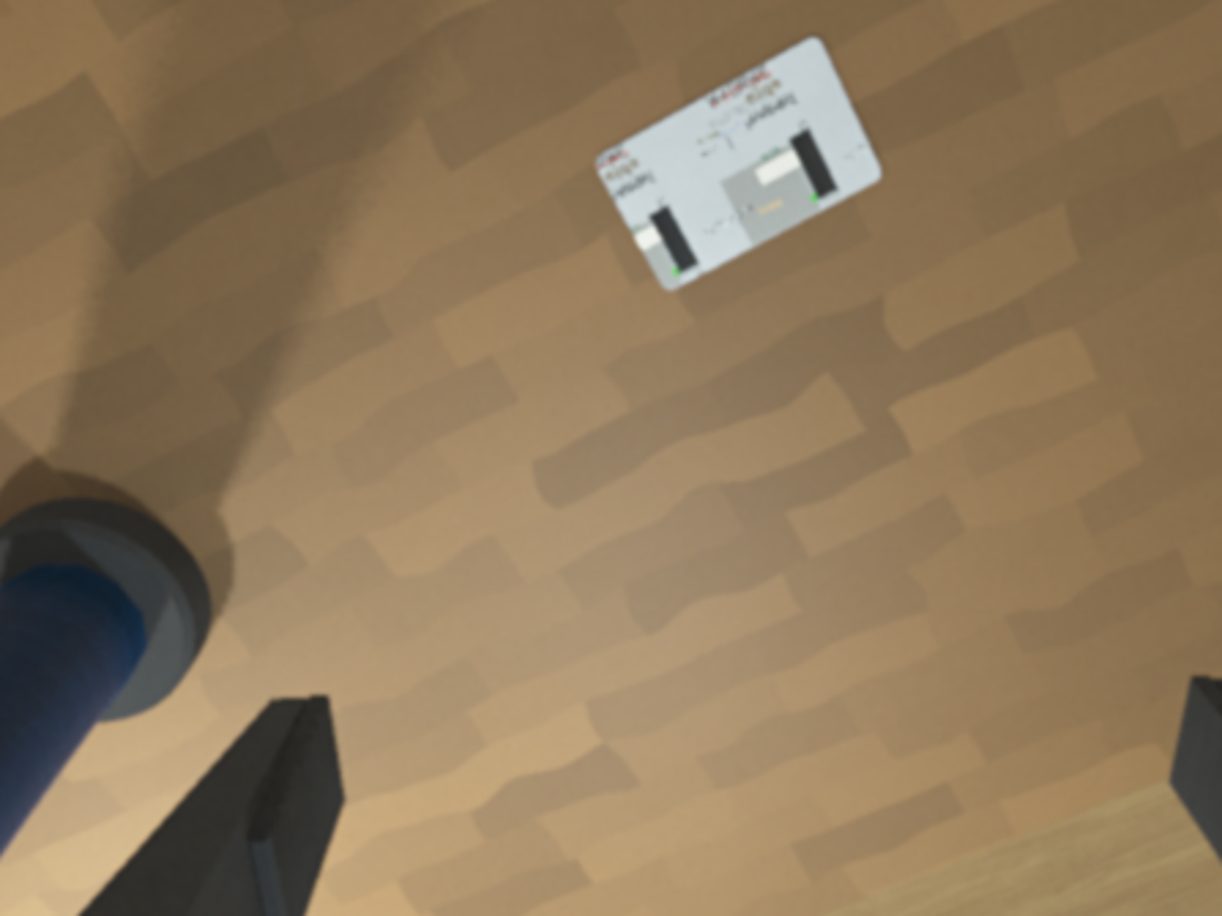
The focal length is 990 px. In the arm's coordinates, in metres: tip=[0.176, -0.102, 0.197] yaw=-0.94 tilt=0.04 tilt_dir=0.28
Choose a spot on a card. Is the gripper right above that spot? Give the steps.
Card: pixel (739, 165)
Spot straight below the gripper: (663, 257)
Gap right in the image: about 0.027 m
Gap up in the image: about 0.032 m
Image right, in the arm's axes = (cos(yaw), sin(yaw)) = (cos(-0.94), sin(-0.94)) = (0.590, -0.808)
Image up, in the arm's axes = (-sin(yaw), cos(yaw)) = (0.808, 0.590)
Move = gap right * image right + gap up * image up = 0.027 * (0.590, -0.808) + 0.032 * (0.808, 0.590) = (0.042, -0.003) m
New position = tip + move = (0.176, -0.102) + (0.042, -0.003) = (0.218, -0.105) m
Length of the move = sqrt(0.042^2 + (-0.003)^2) = 0.042 m
Lined up (within 0.02 m)? 0.042 >= 0.02, so no
